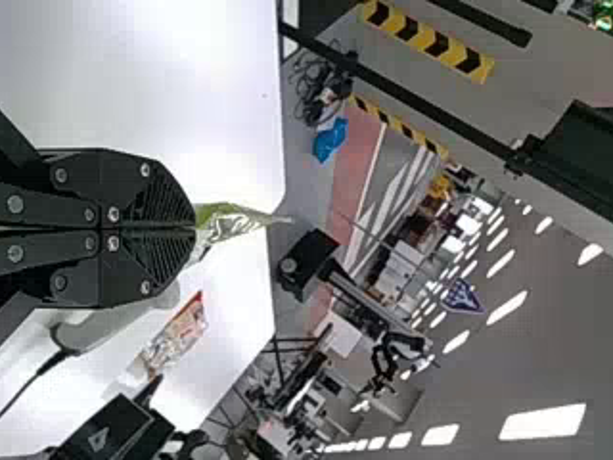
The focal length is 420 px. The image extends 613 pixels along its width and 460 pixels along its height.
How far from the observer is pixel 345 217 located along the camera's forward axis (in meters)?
5.377

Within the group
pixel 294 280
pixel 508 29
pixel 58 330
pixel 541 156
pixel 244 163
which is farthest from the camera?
pixel 294 280

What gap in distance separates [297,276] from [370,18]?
2221mm

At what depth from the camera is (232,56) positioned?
18.79 inches

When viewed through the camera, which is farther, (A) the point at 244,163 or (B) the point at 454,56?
(B) the point at 454,56

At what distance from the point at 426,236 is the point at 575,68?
986.0cm

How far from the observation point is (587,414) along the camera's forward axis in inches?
132.85

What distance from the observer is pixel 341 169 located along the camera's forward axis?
4.153 m

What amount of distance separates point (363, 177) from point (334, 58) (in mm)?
3220

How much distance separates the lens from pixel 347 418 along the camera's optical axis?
7.265m

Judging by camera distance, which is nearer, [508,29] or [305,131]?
[508,29]

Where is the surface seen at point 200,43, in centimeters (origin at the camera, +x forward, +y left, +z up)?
(42.6, 10.8, 19.1)

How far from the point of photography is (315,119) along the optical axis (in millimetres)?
2553

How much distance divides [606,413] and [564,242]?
12.292 feet

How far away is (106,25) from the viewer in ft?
1.101

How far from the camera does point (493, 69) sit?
6.927 ft

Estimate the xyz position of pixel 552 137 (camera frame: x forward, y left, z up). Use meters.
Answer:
(1.384, -0.849, 0.321)
